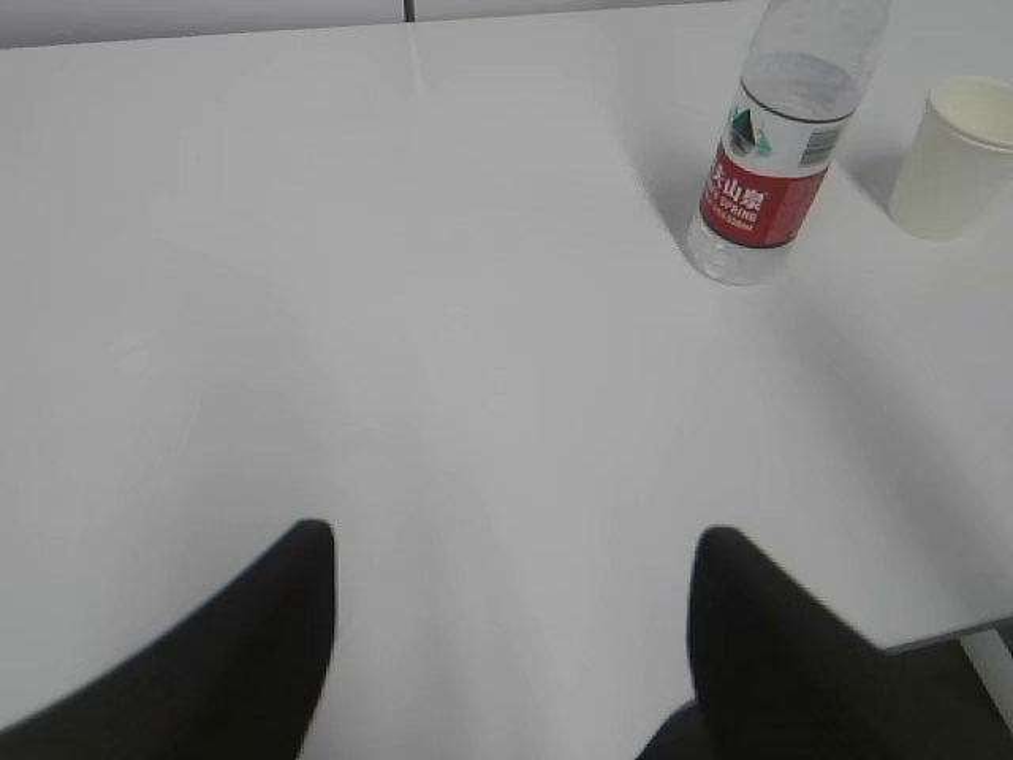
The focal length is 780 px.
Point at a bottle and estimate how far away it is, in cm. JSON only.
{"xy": [771, 165], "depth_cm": 40.7}
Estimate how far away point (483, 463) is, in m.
0.38
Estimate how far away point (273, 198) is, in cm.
50.7
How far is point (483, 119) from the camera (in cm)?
57.6
